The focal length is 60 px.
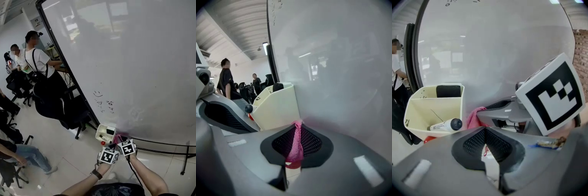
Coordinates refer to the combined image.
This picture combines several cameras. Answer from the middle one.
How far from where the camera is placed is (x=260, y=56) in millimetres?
2811

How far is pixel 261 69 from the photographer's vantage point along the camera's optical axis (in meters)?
3.06

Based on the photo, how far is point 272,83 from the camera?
847 mm

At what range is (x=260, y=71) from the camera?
3081 mm

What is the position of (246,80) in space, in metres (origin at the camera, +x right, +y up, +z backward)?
(-2.962, 1.051, -2.991)

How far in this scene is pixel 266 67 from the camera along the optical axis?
3094 mm

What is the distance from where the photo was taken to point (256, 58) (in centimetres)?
279.2

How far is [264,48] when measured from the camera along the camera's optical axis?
176.1 cm

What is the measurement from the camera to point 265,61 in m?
3.01

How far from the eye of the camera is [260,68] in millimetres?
3033
